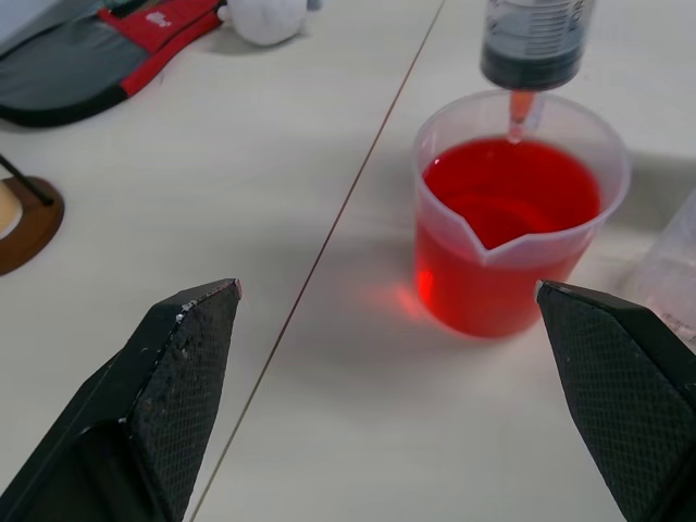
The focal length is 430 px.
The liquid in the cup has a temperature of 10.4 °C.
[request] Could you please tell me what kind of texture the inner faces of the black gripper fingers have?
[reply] They have a fine, grid-like texture.
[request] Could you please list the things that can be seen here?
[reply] In view are two black gripper fingers, a translucent cup of red liquid, a syringe-like object, a red, grey and black item, a round white object, a brown round object with a black rod, and a clear object at the right edge.
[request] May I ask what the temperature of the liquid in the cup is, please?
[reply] The liquid in the cup is at 10.4 °C.
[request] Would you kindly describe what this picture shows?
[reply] A black two-fingered gripper is positioned over a pale tabletop, near a translucent cup of red liquid with the tip of a syringe-like object in it, while a few other items sit towards the edges.
[request] How far off is the surface at (624, 482) from whoever took this picture? [centimetres]
[reply] 6.9
